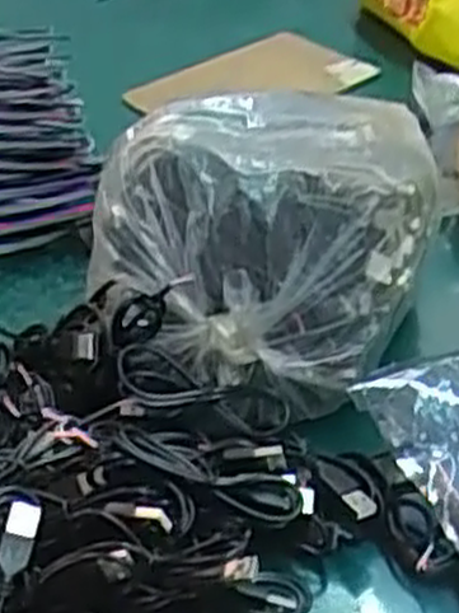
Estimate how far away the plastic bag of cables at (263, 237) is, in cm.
52.0
